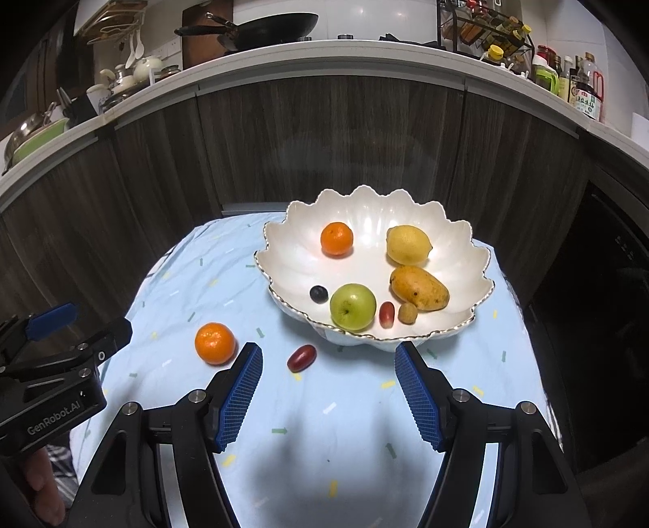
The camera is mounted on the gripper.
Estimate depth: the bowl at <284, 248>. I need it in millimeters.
around 325 mm
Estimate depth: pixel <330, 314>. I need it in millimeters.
around 278 mm
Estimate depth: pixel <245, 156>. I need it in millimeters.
around 517 mm
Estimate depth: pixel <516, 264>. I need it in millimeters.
around 610 mm
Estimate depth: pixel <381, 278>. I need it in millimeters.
around 324 mm
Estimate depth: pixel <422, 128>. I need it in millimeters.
around 425 mm
